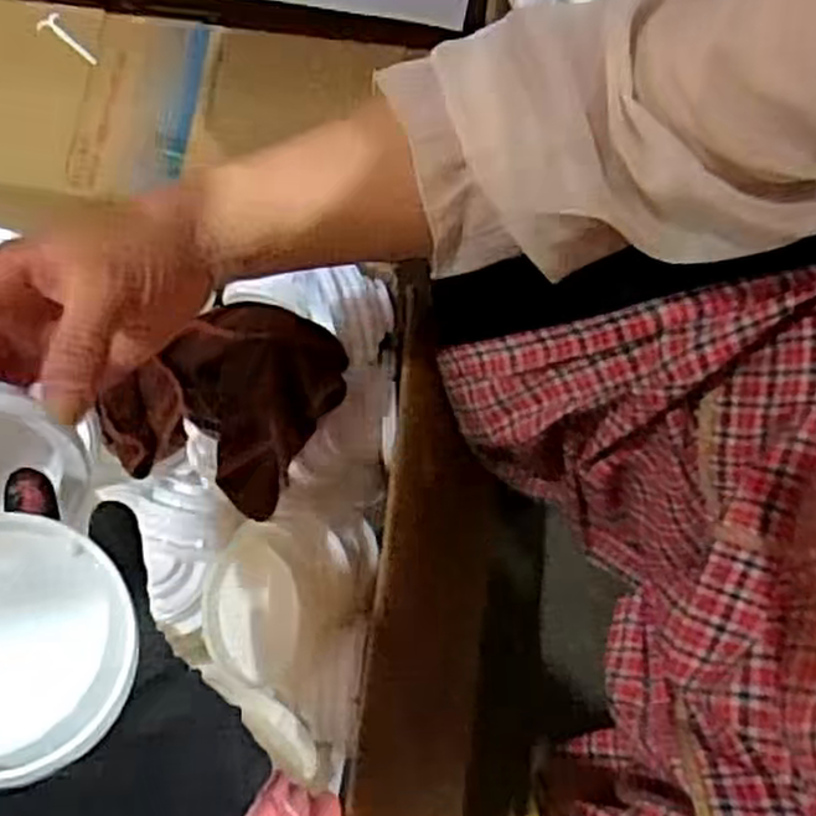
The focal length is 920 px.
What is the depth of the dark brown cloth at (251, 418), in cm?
56.2
